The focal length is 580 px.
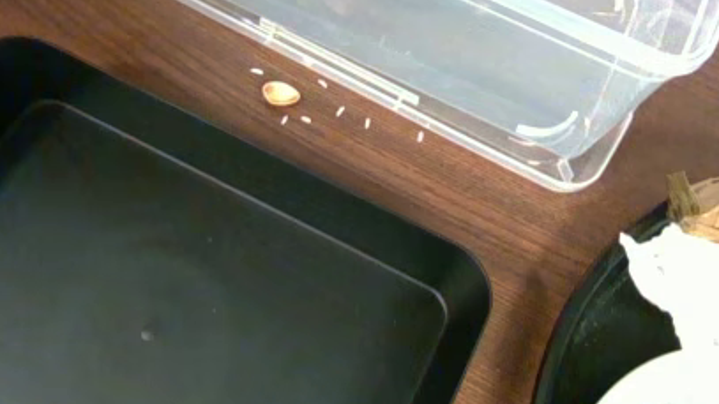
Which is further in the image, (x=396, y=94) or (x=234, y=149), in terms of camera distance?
(x=396, y=94)

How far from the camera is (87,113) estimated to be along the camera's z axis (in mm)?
311

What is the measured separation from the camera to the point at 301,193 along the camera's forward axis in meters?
0.283

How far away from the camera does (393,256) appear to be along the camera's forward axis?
0.940ft

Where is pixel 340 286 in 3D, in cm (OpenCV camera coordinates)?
(-1.0, 4.3, 28.6)

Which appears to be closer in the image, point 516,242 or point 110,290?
point 110,290

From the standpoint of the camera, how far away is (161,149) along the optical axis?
30.5cm

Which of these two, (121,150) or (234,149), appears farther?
(121,150)

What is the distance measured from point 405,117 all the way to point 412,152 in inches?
0.90

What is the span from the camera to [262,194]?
11.71 inches

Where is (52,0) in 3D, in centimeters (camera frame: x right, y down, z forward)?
(-18.3, -11.9, 34.6)

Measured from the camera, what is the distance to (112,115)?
0.998 ft

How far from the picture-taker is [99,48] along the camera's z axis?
335mm

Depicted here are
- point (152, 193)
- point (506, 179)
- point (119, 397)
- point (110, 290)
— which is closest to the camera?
point (119, 397)

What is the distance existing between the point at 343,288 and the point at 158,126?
12.5cm

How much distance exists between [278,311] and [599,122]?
0.614 feet

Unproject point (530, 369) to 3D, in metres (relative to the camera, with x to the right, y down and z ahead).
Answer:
(0.085, 0.083, 0.280)

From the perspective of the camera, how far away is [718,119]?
1.173ft

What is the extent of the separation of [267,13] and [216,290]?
16.8 cm

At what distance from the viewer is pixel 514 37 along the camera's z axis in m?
0.259

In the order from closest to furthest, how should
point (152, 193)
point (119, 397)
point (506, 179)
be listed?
point (119, 397), point (152, 193), point (506, 179)

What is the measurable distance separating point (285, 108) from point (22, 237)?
0.152 metres

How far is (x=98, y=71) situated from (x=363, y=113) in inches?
5.49
